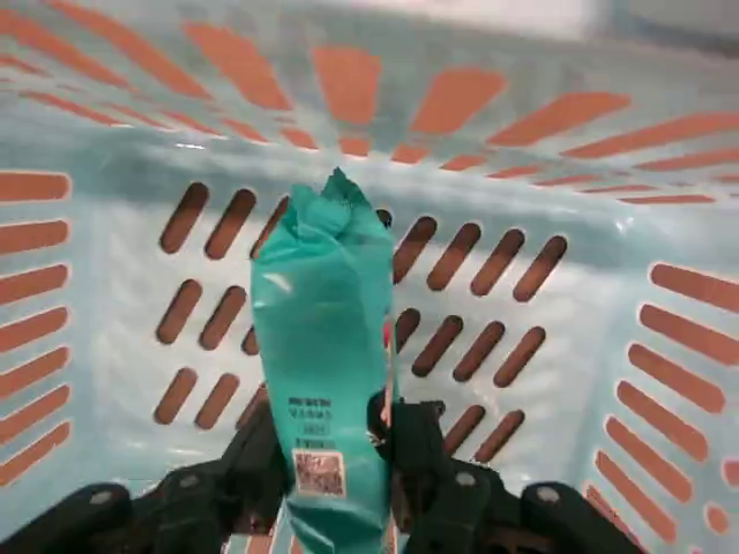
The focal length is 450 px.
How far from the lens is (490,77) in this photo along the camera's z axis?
0.224 feet

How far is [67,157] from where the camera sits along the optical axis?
18.4 cm

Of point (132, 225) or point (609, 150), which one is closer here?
point (609, 150)

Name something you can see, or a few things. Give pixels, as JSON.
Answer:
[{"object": "potato chips", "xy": [325, 382]}]

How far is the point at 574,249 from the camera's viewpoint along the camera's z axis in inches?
8.63

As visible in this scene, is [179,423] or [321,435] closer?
[321,435]

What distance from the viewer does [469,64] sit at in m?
0.064

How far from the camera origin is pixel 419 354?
0.761 ft

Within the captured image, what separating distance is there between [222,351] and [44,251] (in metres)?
0.089

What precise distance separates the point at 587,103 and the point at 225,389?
8.48 inches

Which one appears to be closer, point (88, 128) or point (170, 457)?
point (88, 128)

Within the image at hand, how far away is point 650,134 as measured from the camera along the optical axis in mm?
86

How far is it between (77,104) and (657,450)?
0.260 metres

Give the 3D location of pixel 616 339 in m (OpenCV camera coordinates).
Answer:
(0.121, 0.029, 0.221)

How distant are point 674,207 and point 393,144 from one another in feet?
0.405

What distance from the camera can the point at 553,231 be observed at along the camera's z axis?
0.217 meters

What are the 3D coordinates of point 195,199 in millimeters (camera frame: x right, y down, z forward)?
(-84, -39, 211)

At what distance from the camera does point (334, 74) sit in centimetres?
7.8
